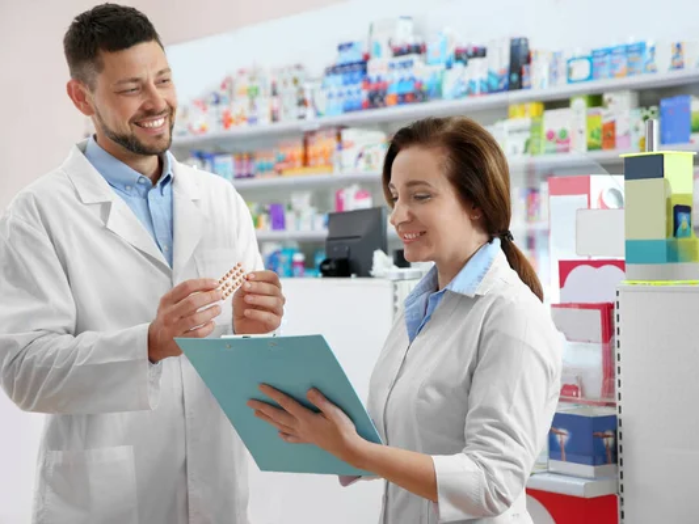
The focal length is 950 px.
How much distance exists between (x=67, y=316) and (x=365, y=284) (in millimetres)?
1360

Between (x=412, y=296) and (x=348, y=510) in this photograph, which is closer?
(x=412, y=296)

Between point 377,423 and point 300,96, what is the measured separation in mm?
5802

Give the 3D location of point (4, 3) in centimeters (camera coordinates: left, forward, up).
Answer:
(299, 825, 225)

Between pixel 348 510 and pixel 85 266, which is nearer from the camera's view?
pixel 85 266

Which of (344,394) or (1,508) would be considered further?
(1,508)

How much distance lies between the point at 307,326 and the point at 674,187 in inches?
60.2

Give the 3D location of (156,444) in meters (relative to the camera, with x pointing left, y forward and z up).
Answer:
(0.41, 2.04, -0.39)

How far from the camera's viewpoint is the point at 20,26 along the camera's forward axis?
818 centimetres

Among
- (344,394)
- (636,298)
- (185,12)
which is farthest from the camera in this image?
(185,12)

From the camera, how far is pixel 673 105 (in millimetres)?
5192

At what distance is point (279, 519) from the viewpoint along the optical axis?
3.43 metres

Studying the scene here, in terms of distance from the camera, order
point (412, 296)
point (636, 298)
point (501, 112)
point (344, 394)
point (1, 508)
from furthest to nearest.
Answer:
point (501, 112) → point (1, 508) → point (636, 298) → point (412, 296) → point (344, 394)

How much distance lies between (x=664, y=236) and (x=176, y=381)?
1.14 metres

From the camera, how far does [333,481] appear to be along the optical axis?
322cm

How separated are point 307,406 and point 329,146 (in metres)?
5.65

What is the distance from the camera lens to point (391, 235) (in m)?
6.72

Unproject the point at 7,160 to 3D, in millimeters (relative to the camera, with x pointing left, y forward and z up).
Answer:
(3065, 8522, 910)

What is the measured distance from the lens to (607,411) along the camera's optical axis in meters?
2.32

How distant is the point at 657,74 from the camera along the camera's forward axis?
525 centimetres

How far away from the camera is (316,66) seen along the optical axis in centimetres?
739

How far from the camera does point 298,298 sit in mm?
3411

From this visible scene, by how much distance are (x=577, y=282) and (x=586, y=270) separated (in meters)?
0.04
